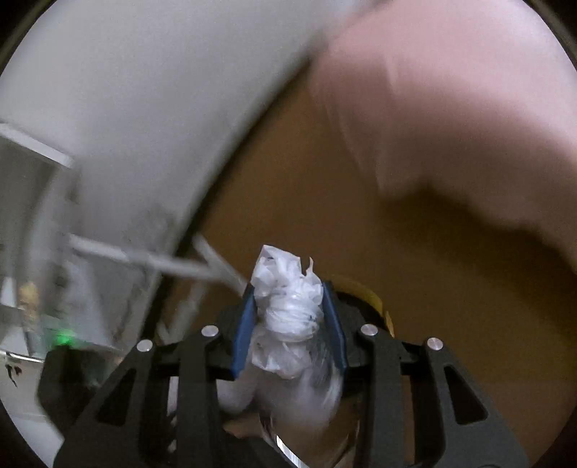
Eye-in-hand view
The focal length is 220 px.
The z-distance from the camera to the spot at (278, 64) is 29.7 in.
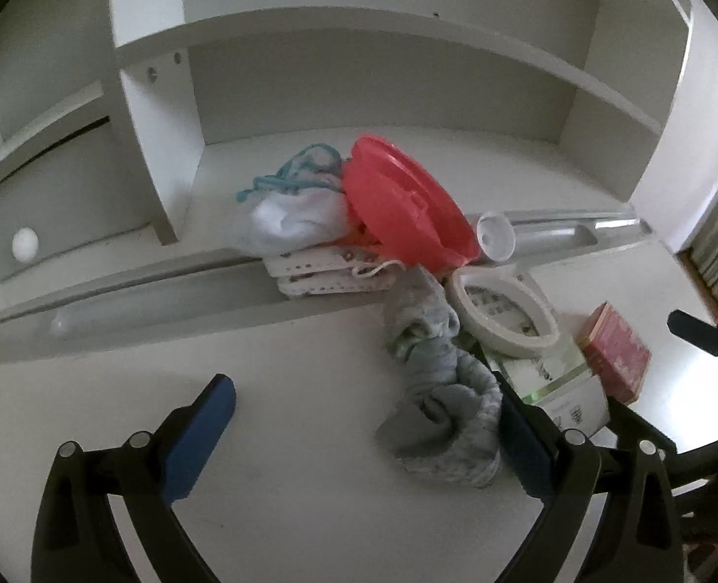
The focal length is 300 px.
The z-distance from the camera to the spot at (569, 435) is 2.5 in.
